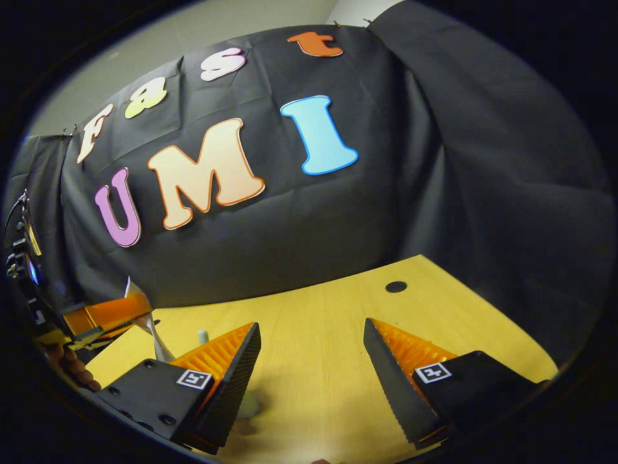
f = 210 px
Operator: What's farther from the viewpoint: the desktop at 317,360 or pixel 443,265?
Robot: Pixel 443,265.
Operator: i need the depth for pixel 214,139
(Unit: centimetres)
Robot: 54.2 cm.
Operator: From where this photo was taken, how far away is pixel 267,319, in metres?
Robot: 0.436 m.
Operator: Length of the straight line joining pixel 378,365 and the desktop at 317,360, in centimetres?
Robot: 21.7 cm.
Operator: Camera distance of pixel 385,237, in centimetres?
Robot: 57.5 cm.
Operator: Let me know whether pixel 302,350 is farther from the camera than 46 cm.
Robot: No.
